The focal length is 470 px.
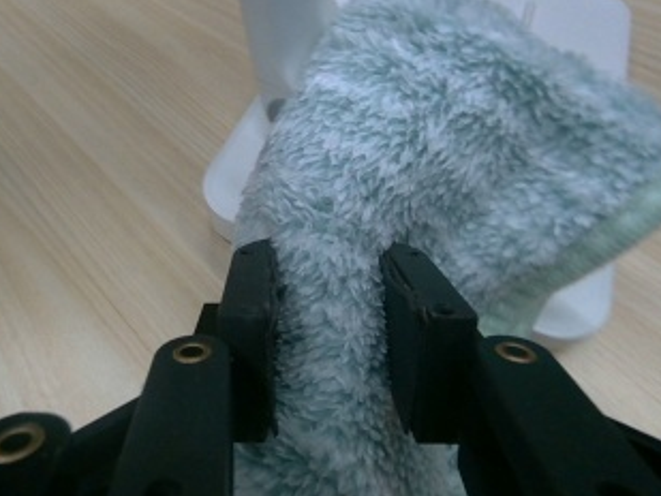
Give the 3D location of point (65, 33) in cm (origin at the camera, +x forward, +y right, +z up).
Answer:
(21.1, -12.8, 10.4)

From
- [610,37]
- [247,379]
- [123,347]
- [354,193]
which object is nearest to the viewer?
[247,379]

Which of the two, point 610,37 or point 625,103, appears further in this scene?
point 610,37

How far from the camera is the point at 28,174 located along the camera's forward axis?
0.165 metres

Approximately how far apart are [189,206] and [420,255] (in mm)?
94

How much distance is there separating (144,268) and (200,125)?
66mm

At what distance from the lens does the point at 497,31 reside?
0.378 feet

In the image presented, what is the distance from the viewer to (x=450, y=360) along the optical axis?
0.246 feet

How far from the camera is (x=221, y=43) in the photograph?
0.682ft

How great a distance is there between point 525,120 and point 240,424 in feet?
0.294

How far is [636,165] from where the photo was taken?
0.339 ft

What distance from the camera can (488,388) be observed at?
0.065 metres

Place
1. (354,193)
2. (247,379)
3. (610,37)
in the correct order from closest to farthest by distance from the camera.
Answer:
(247,379) → (354,193) → (610,37)

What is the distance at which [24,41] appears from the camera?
207 mm

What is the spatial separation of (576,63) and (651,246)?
0.075 metres

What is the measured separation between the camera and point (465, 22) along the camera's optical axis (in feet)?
0.384

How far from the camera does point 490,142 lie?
0.108 meters

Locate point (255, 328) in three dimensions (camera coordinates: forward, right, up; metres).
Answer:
(0.072, -0.012, -0.013)

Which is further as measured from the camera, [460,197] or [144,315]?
[144,315]

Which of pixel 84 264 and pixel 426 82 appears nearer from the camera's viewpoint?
pixel 426 82

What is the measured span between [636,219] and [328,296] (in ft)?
0.221

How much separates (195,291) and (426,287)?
84mm

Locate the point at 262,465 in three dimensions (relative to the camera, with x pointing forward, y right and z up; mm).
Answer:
(81, -12, -38)
